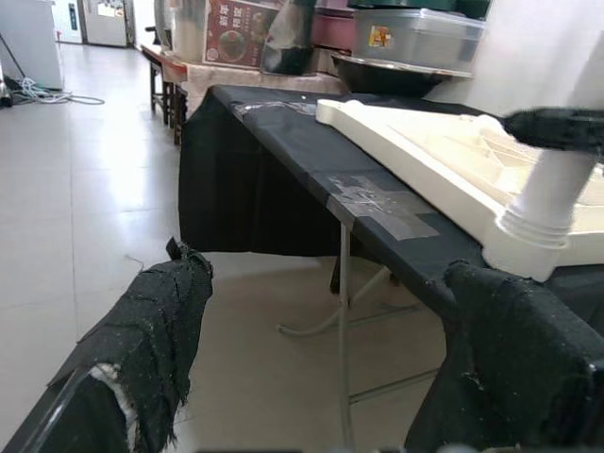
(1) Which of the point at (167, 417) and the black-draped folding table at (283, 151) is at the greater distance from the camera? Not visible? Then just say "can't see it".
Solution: the black-draped folding table at (283, 151)
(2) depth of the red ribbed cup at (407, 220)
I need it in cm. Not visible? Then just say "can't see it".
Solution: can't see it
